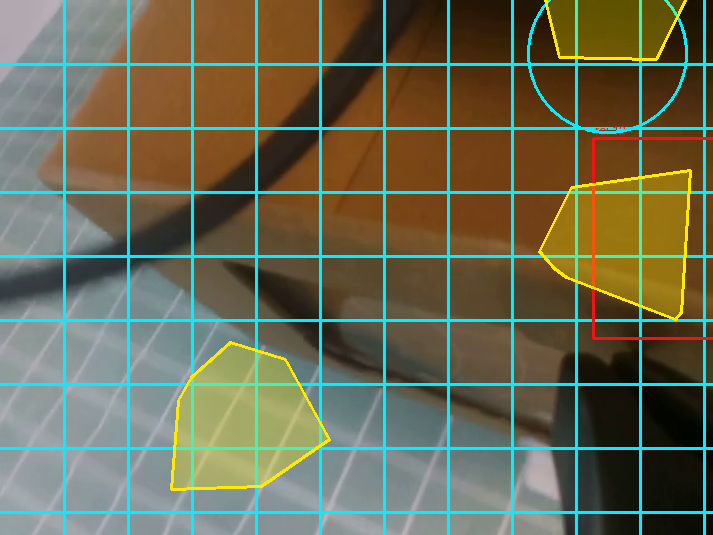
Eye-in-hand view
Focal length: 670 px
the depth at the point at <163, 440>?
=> 45.6 cm
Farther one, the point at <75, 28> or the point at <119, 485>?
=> the point at <75, 28>
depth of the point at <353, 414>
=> 41.4 cm
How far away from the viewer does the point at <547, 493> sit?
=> 35.1 cm
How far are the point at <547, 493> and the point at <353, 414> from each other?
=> 12.1 cm
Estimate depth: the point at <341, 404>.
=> 42.0 cm
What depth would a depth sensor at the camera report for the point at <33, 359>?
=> 54.4 cm
